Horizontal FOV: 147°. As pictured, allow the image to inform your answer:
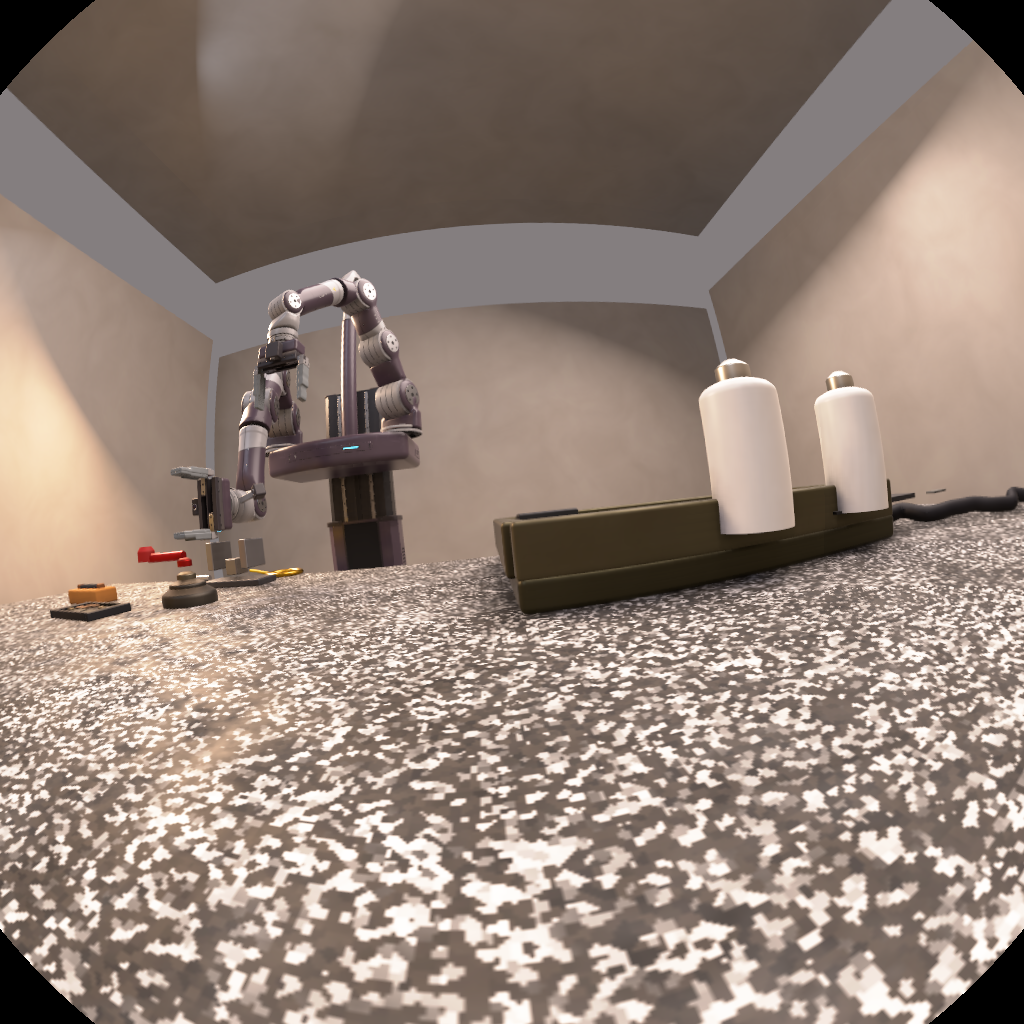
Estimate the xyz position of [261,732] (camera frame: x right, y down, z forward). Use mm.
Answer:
(-121, 106, 145)

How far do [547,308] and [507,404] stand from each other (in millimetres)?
850

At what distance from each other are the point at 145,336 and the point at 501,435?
2535 mm

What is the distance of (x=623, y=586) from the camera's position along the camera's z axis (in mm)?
347

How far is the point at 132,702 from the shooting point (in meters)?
0.146

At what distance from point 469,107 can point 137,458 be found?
271.8 cm

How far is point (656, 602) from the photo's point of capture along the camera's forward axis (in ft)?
1.086

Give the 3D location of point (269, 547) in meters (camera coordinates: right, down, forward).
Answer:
(-1.815, 0.266, 2.594)

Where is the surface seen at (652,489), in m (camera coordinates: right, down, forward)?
(1.028, -0.165, 2.786)

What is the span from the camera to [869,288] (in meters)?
1.136

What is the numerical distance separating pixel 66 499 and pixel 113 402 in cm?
62.9

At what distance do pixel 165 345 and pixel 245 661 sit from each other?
9.198 ft

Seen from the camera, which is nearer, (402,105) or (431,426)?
(402,105)

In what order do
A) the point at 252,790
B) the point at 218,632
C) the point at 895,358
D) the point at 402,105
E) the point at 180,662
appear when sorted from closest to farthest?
1. the point at 252,790
2. the point at 180,662
3. the point at 218,632
4. the point at 895,358
5. the point at 402,105

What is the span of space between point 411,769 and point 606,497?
273.7 centimetres

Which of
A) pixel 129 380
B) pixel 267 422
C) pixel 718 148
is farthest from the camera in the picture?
pixel 718 148

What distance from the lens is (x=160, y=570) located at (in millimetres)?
1709

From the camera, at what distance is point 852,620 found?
184 mm

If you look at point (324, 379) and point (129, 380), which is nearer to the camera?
point (129, 380)

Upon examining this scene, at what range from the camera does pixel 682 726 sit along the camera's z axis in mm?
134

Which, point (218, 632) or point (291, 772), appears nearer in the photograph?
point (291, 772)

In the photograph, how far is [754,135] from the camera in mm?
1365

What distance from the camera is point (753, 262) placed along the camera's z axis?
6.338 feet
